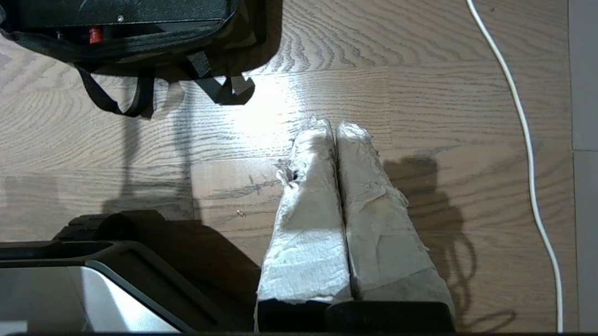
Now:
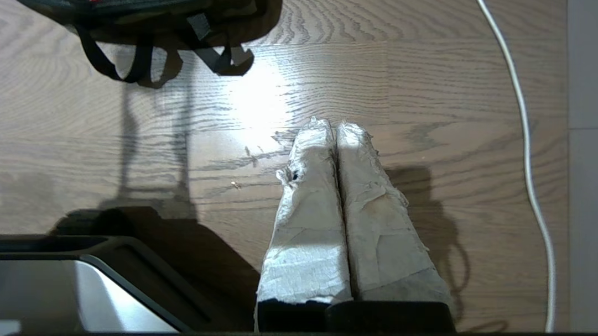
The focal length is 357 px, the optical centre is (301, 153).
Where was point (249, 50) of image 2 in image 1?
[249, 79]
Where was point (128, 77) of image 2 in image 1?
[130, 110]
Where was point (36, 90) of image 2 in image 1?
[41, 124]
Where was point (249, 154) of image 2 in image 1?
[253, 182]
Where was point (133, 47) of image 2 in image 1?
[134, 79]
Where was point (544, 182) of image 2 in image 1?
[549, 203]
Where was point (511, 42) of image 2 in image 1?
[513, 64]
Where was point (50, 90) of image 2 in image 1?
[55, 124]
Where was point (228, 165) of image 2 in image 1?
[233, 194]
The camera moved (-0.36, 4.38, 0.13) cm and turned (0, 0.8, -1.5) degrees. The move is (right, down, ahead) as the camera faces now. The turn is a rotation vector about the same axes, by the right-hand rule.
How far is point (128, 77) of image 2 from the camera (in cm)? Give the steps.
In image 1: (130, 110)
Lens distortion: small
With the camera's turn undone = (130, 110) rotated by (0, -0.8, 1.5) degrees = (125, 105)
Shift in y = 105 − 77 = 28 px
Pixels from centre = 105 − 153 = -48 px
Depth = (focal length × move down − pixels from centre × move ahead) ÷ shift = (357 × 4.38 − (-48) × 0.13) ÷ 28 = (1563.66 − (-6.24)) ÷ 28 = 1569.9 ÷ 28 = 56.1 cm
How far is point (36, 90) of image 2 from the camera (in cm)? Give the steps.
In image 1: (41, 124)
Lens distortion: small
With the camera's turn undone = (41, 124) rotated by (0, -0.8, 1.5) degrees = (34, 117)
Shift in y = 117 − 90 = 27 px
Pixels from centre = 117 − 153 = -36 px
Depth = (focal length × move down − pixels from centre × move ahead) ÷ shift = (357 × 4.38 − (-36) × 0.13) ÷ 27 = (1563.66 − (-4.68)) ÷ 27 = 1568.34 ÷ 27 = 58.1 cm
